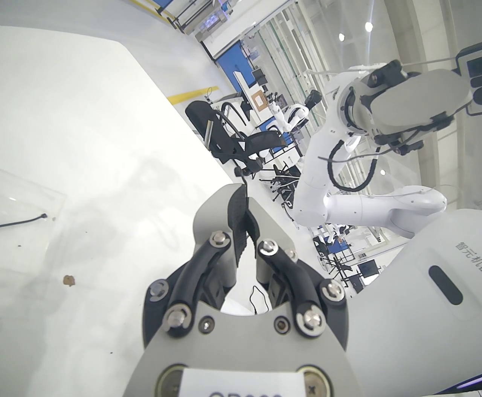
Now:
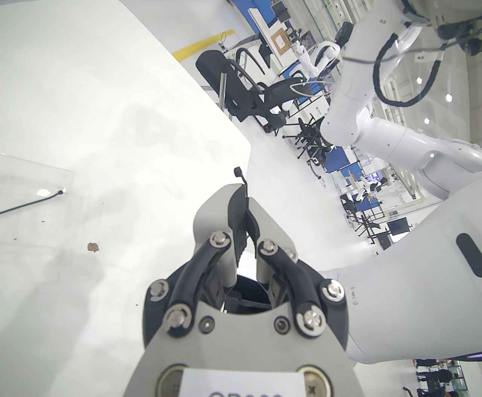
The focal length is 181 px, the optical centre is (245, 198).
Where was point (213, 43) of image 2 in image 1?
[200, 95]
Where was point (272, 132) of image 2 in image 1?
[249, 176]
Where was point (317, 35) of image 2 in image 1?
[288, 99]
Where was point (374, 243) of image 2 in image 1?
[347, 286]
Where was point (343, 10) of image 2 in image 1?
[310, 80]
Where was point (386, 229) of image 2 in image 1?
[357, 271]
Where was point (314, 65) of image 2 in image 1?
[288, 122]
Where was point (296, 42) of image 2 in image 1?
[273, 102]
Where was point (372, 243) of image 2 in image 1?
[345, 285]
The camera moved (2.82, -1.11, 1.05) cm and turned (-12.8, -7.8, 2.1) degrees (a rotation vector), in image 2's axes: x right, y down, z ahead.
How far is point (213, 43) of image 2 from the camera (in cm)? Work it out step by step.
In image 1: (200, 95)
Lens distortion: too large to triangulate
Depth by eye ≈ 255.8 cm
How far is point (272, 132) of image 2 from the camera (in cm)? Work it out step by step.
In image 1: (249, 176)
Lens distortion: small
Corrected for the turn = (249, 176) rotated by (12.8, 7.8, -2.1) degrees = (273, 132)
Shift in x = 273 − 272 = 1 px, too small to triangulate
Depth by eye ≈ 314.4 cm
